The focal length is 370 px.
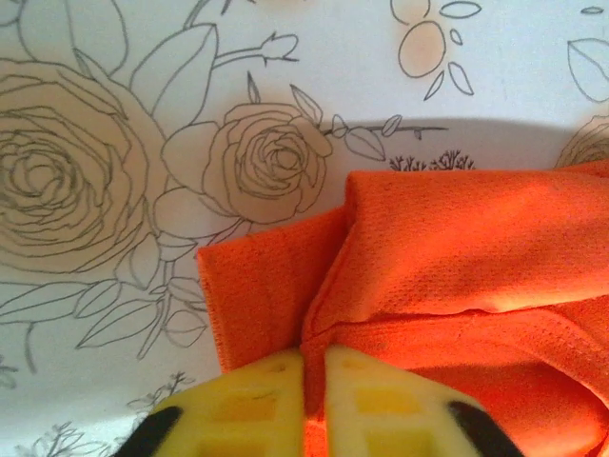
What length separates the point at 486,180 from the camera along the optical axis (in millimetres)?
87

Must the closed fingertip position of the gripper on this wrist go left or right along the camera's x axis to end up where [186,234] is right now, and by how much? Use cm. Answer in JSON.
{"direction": "left", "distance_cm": 2.7}

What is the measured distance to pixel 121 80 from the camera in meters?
0.065

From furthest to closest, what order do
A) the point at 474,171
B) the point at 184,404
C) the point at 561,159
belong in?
the point at 561,159
the point at 474,171
the point at 184,404

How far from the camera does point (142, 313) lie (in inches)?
3.14

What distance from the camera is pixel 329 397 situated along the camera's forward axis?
6.6cm

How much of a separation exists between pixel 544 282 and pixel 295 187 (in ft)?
0.224

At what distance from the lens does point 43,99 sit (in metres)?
0.062

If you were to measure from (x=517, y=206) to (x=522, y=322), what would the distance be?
1.54 inches

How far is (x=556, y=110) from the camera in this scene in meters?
0.102

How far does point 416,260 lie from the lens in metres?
0.085

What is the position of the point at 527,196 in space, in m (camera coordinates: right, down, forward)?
(0.054, -0.008, 0.090)

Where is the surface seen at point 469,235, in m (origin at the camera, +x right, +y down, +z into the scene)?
(0.039, 0.002, 0.088)

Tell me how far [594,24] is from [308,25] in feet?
0.264

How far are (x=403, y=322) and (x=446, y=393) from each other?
0.027 meters

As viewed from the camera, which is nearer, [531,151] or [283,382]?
[283,382]

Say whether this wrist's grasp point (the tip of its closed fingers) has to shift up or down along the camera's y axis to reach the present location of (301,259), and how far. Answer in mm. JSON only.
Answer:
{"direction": "up", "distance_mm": 28}

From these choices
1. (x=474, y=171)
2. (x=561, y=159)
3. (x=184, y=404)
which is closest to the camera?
(x=184, y=404)

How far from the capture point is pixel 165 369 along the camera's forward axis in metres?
0.086

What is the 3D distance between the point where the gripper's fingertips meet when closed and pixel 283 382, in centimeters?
2.3

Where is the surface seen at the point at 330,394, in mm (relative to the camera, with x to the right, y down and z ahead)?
(4, 30, 67)

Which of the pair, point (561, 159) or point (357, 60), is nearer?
point (357, 60)

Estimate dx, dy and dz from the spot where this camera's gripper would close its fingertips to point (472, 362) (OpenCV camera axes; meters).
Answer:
(0.047, 0.005, 0.015)

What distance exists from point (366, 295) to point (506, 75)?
66 millimetres

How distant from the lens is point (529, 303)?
3.84 inches

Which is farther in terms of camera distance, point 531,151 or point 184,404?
point 531,151
